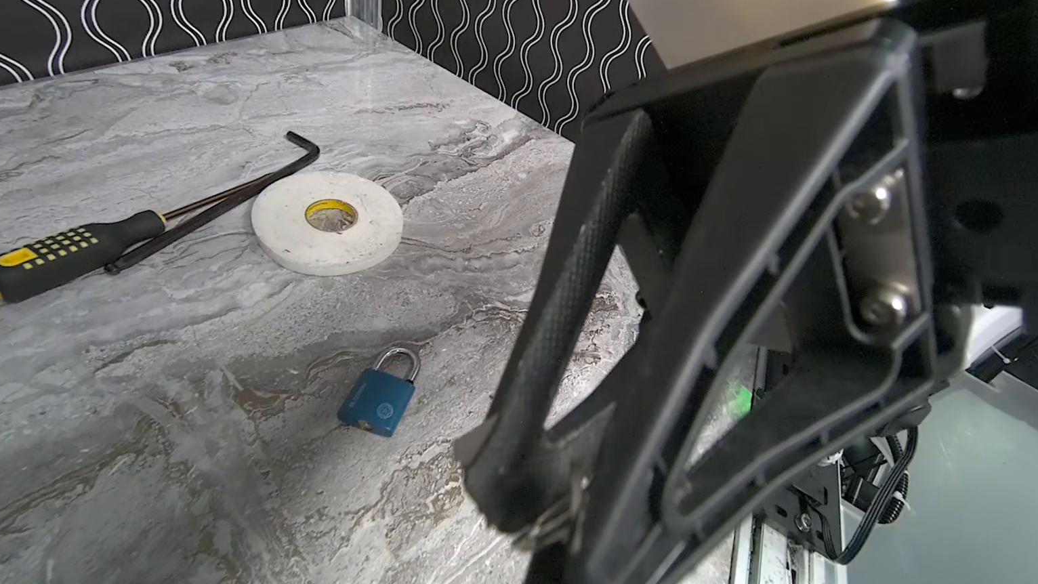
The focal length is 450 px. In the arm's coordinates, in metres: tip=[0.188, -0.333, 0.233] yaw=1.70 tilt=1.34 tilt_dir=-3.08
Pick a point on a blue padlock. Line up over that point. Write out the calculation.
Blue padlock: at (378, 396)
Spot straight below the gripper: (581, 522)
Offset right in the image ≈ -0.082 m
Offset up in the image ≈ 0.142 m
Image right, in the arm's axes = (cos(yaw), sin(yaw)) = (cos(1.70), sin(1.70)) = (-0.129, 0.992)
Image up, in the arm's axes = (-sin(yaw), cos(yaw)) = (-0.992, -0.129)
Move = offset right × image right + offset up × image up = -0.082 × (-0.129, 0.992) + 0.142 × (-0.992, -0.129) = (-0.130, -0.100) m
Target = tip + move = (0.188, -0.333) + (-0.130, -0.100) = (0.058, -0.433) m
Distance to move = √((-0.130)² + (-0.100)²) = 0.164 m
Lined up before moving (within 0.02 m)? 0.164 ≥ 0.02, so no
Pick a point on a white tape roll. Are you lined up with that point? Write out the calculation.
White tape roll: at (326, 220)
Spot straight below the gripper: (581, 522)
Offset right in the image ≈ -0.177 m
Offset up in the image ≈ 0.297 m
Image right, in the arm's axes = (cos(yaw), sin(yaw)) = (cos(1.70), sin(1.70)) = (-0.129, 0.992)
Image up, in the arm's axes = (-sin(yaw), cos(yaw)) = (-0.992, -0.129)
Move = offset right × image right + offset up × image up = -0.177 × (-0.129, 0.992) + 0.297 × (-0.992, -0.129) = (-0.272, -0.214) m
Target = tip + move = (0.188, -0.333) + (-0.272, -0.214) = (-0.084, -0.547) m
Distance to move = √((-0.272)² + (-0.214)²) = 0.346 m
Lined up (within 0.02 m)? 0.346 ≥ 0.02, so no
